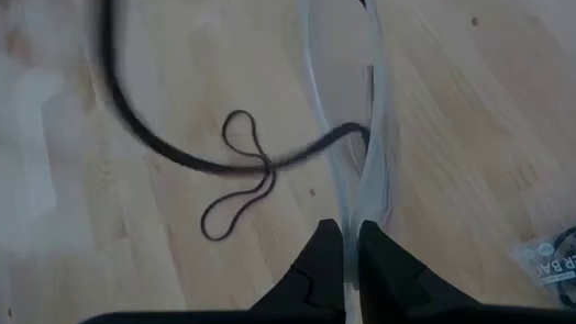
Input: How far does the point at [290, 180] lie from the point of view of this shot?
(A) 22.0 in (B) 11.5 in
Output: B
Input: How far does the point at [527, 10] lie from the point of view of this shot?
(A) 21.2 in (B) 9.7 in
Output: B
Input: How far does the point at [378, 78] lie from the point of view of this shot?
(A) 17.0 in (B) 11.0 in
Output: B
